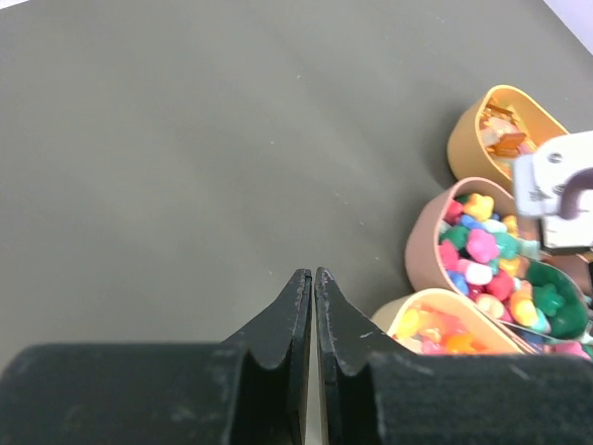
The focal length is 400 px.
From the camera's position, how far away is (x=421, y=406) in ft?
0.100

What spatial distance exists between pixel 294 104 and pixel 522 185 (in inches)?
6.99

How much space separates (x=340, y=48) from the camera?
1.135 feet

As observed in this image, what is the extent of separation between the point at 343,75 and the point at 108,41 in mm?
180

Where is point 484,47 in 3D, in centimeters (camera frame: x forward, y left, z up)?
(42.5, -20.7, 19.3)

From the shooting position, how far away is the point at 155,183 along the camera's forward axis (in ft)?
0.814

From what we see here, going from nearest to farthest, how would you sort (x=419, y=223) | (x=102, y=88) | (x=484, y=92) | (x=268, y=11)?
(x=102, y=88)
(x=419, y=223)
(x=268, y=11)
(x=484, y=92)

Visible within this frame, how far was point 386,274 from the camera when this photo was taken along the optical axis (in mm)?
284

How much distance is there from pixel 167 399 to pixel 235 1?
350 millimetres

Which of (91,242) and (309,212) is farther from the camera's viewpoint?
(309,212)

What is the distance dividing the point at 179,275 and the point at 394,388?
21.8 cm

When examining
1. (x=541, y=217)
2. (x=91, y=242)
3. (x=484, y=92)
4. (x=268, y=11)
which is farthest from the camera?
(x=484, y=92)

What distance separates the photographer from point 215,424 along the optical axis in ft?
0.108

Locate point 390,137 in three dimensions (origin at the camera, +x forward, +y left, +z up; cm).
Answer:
(33.1, -7.9, 7.2)

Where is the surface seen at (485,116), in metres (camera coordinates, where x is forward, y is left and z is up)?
(0.334, -0.163, 0.091)

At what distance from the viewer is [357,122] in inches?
12.71

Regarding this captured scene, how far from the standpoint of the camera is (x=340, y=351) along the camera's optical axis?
0.243 feet

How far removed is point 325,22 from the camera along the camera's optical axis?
1.148ft

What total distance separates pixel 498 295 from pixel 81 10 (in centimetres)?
35.1

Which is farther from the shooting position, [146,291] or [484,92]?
[484,92]

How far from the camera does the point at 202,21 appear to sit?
0.303 m

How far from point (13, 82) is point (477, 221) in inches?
12.48

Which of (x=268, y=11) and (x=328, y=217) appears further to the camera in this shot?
(x=268, y=11)
